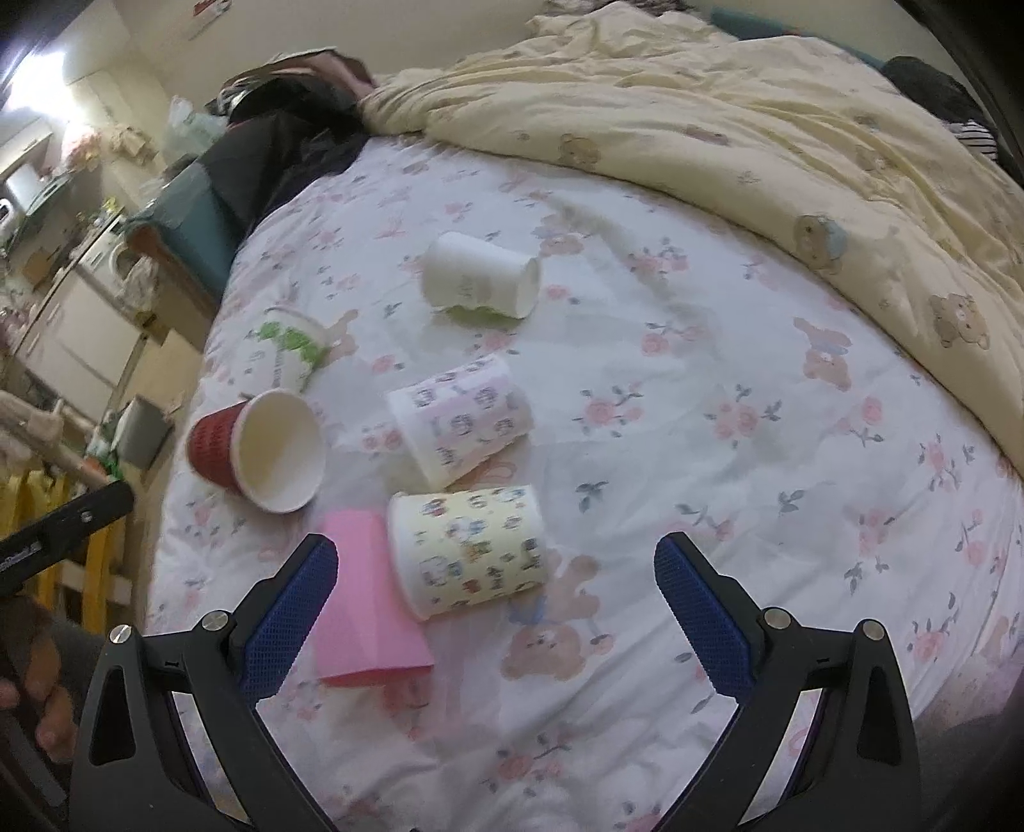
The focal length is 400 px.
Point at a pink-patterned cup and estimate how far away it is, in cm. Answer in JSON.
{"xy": [457, 425], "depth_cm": 21.3}
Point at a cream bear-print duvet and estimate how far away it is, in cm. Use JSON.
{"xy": [769, 146], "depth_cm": 27.5}
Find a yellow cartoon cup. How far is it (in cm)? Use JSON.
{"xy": [468, 552], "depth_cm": 17.4}
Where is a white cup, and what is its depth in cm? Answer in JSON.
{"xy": [479, 279], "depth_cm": 28.6}
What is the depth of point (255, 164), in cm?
54.5
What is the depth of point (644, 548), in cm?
20.3
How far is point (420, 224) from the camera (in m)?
0.431
